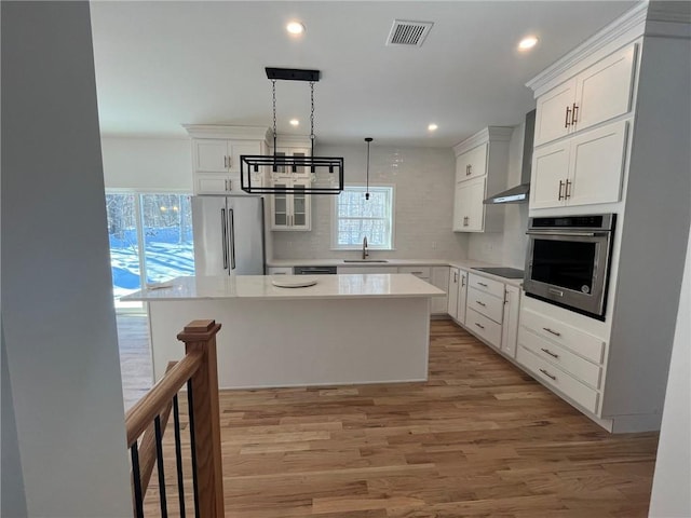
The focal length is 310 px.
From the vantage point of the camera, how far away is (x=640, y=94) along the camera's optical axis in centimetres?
189

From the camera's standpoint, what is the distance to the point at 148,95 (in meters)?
3.04

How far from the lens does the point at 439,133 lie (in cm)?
420

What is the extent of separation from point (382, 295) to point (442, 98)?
6.92 ft

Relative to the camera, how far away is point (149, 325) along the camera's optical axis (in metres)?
2.64

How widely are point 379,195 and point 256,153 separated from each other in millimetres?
2056

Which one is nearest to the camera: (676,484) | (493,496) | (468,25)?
(676,484)

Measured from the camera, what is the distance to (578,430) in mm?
2205

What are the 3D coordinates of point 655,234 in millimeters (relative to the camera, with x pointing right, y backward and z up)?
(2025, -1994, 159)

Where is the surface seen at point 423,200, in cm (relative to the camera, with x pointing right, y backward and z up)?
(129, -503, 97)

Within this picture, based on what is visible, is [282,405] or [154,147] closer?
[282,405]

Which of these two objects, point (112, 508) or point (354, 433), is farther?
point (354, 433)

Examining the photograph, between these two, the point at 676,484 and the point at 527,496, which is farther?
the point at 527,496

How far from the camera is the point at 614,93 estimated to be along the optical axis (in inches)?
78.8

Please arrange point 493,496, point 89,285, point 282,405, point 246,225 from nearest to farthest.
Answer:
point 89,285
point 493,496
point 282,405
point 246,225

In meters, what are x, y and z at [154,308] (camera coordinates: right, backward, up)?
(-1.65, -2.65, -0.43)

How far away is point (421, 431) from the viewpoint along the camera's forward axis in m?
2.17

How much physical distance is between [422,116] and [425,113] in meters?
0.07

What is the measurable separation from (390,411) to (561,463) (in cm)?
111

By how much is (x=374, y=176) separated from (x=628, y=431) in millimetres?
4069

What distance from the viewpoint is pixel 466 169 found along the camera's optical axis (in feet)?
15.1

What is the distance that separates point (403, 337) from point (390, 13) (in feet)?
8.03

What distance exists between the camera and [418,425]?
7.31ft
